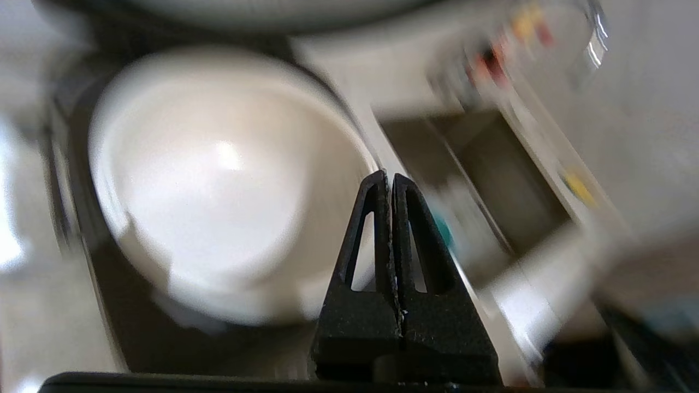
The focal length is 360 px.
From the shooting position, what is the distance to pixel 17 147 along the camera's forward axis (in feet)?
1.198

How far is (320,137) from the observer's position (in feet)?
1.230

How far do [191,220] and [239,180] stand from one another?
0.070 m

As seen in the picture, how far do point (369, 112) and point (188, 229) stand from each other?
1.484ft

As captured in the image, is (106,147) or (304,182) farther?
(304,182)

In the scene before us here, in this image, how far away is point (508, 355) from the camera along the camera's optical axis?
528 millimetres

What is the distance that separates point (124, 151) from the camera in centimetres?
27.2

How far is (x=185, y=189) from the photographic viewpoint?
35.0 centimetres

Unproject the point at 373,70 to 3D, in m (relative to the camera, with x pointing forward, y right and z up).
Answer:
(0.710, 0.047, 0.262)

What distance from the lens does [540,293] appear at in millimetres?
640

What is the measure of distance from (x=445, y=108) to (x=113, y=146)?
73.8 cm

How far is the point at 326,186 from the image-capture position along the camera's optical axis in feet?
1.318

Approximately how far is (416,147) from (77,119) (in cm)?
58.2

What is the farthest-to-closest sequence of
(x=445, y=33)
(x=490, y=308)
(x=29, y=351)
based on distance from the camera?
(x=445, y=33), (x=490, y=308), (x=29, y=351)

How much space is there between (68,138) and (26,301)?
0.164m

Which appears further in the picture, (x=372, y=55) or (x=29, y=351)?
(x=372, y=55)

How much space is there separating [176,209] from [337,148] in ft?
0.558

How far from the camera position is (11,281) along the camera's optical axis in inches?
12.61

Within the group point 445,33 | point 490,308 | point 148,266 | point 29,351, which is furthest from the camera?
point 445,33

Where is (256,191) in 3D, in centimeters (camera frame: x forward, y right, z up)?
(40.2, -10.6, 1.1)

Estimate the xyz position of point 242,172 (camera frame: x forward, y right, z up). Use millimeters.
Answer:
(394, -120, 32)

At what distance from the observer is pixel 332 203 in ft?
1.303

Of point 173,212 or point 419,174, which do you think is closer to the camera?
point 173,212
